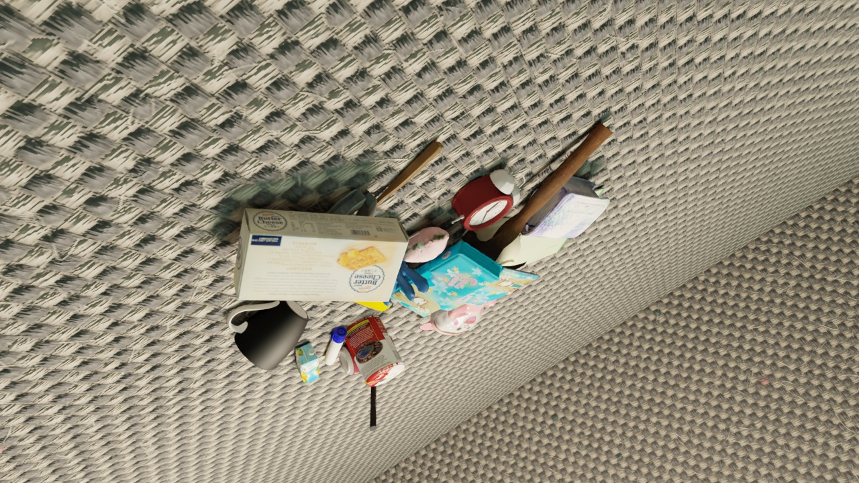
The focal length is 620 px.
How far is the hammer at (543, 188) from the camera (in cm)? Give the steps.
Edge pixels: (480, 251), (610, 130)
Actual span parallel to the image plane: about 30.8 cm
Apparent span = sqrt((610 - 480)^2 + (251 - 130)^2) = 178 px
Distance from the camera = focal length * actual span / apparent span = 620 * 30.8 / 178 = 107.3 cm
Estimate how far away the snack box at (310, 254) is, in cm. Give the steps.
Edge pixels: (237, 254), (402, 263)
Actual span parallel to the image plane: about 21.4 cm
Apparent span = sqrt((402 - 237)^2 + (263 - 254)^2) = 165 px
Distance from the camera = focal length * actual span / apparent span = 620 * 21.4 / 165 = 80.4 cm
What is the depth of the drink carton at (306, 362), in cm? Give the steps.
Edge pixels: (300, 343), (314, 381)
Actual span parallel to the image plane: about 8.1 cm
Apparent span = sqrt((314 - 300)^2 + (381 - 343)^2) = 40 px
Distance from the camera = focal length * actual span / apparent span = 620 * 8.1 / 40 = 125.5 cm
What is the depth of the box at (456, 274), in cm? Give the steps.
Edge pixels: (392, 299), (538, 276)
Actual span parallel to the image plane: about 26.7 cm
Apparent span = sqrt((538 - 392)^2 + (299 - 276)^2) = 148 px
Distance from the camera = focal length * actual span / apparent span = 620 * 26.7 / 148 = 111.9 cm
